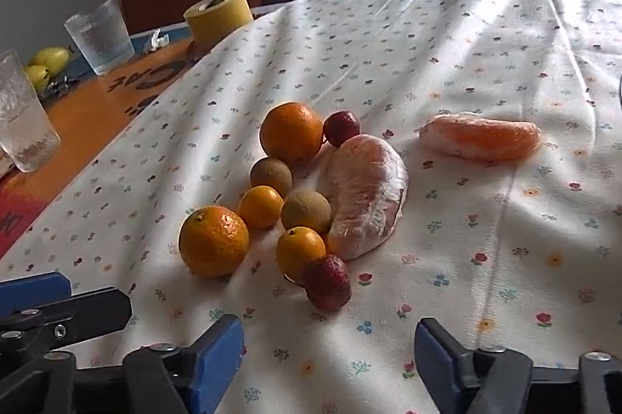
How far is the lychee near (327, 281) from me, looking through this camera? About 22.0 cm.
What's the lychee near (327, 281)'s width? About 2.2 cm.
